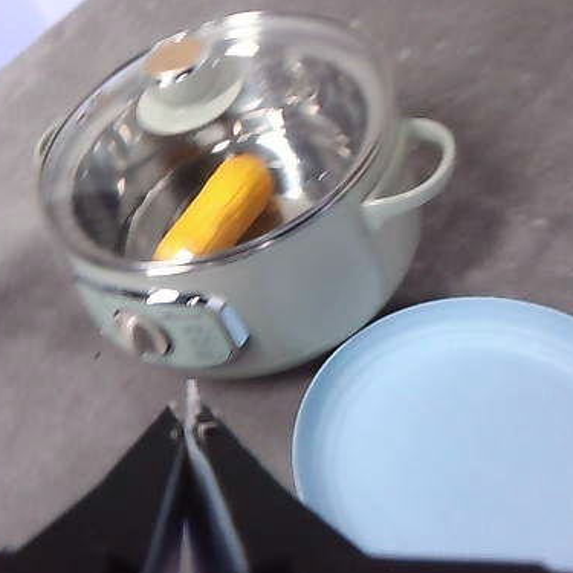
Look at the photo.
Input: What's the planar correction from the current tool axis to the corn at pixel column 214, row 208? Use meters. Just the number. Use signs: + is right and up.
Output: (0.02, -0.05)
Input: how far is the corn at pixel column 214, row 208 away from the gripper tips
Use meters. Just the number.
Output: 0.34
